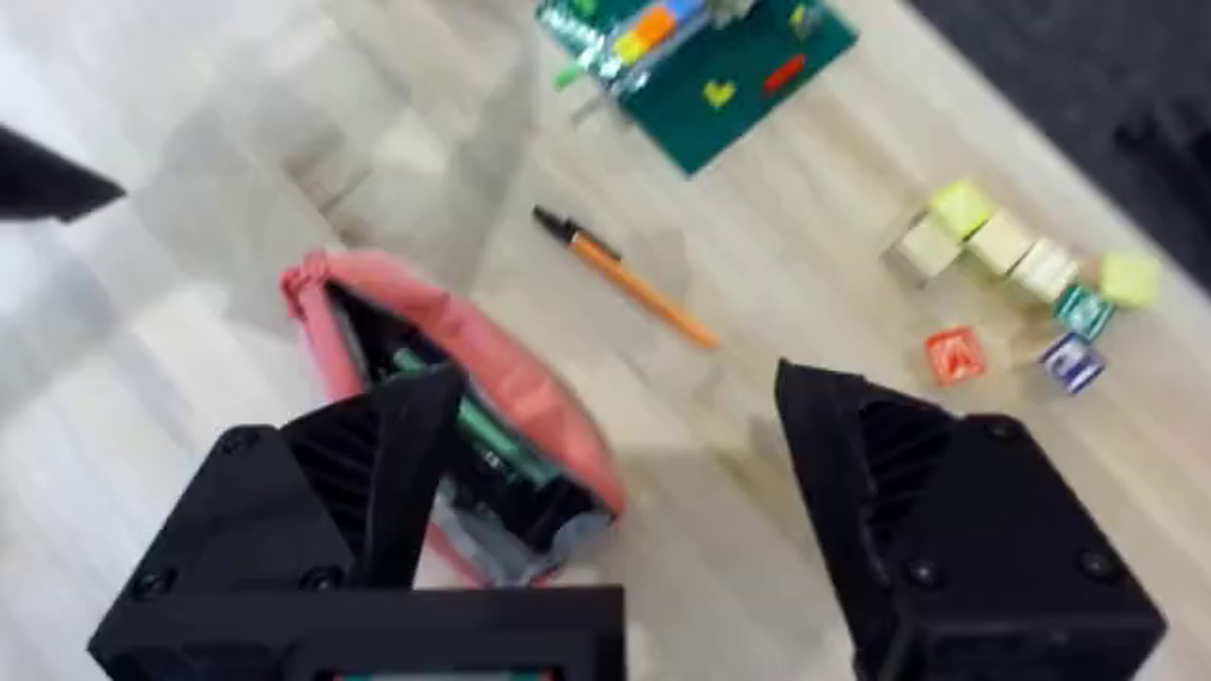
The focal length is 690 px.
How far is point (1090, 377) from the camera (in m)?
0.410
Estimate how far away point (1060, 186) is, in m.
0.463
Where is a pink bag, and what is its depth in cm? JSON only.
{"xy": [371, 314], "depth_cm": 38.9}
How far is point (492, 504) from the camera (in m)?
0.396
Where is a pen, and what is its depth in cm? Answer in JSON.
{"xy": [591, 248], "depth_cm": 44.4}
